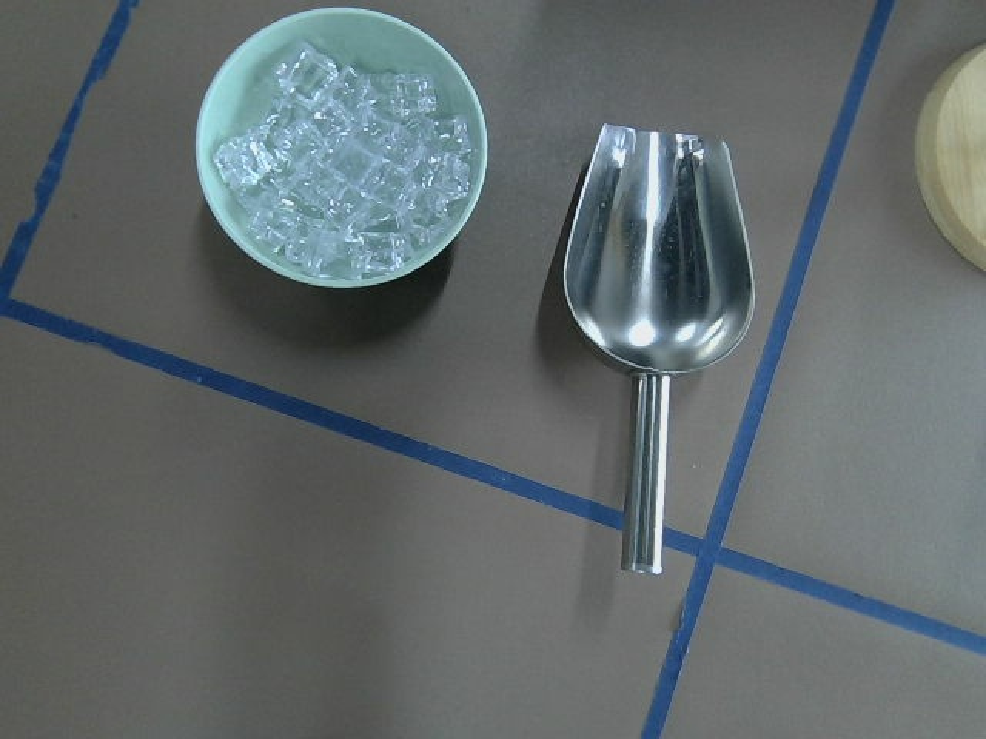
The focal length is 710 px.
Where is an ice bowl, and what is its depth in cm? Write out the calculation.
Location: (372, 42)
Opposite edges: (196, 147), (486, 147)
Apparent size = 486 − 196 = 290 px
Real size ≈ 13.5 cm
Depth = focal length × real size ÷ apparent size = 710 × 13.5 ÷ 290 = 33.1 cm
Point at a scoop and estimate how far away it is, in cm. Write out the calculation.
Location: (658, 273)
Opposite edges: (658, 133), (658, 571)
Apparent size = 571 − 133 = 438 px
Real size ≈ 23.6 cm
Depth = focal length × real size ÷ apparent size = 710 × 23.6 ÷ 438 = 38.3 cm
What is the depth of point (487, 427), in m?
0.39
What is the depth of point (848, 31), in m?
0.42
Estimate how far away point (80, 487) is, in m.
0.37
